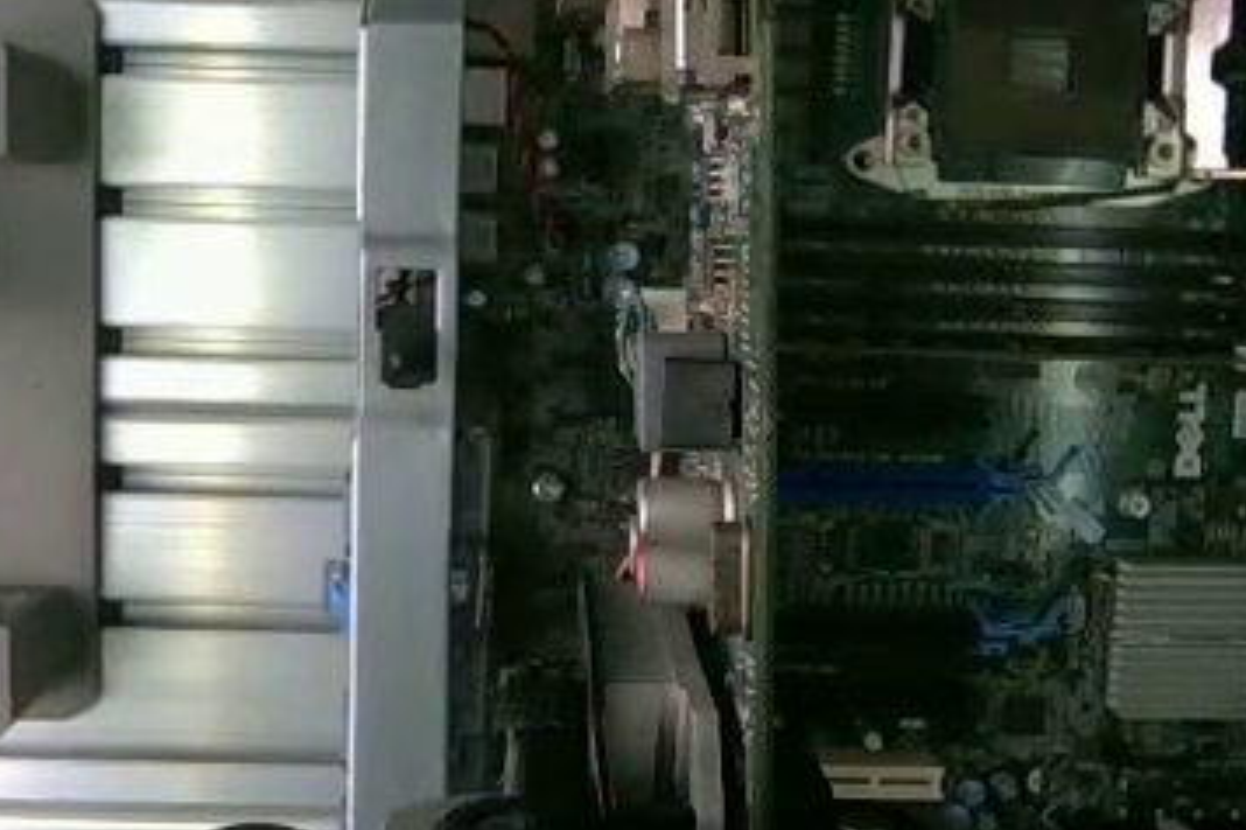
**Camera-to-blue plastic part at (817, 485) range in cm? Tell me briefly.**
Around 38.2 cm.

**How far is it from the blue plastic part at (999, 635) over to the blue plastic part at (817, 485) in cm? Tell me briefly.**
The distance is about 6.6 cm.

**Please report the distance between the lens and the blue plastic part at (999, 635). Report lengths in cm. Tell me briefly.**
It's about 38.3 cm away.

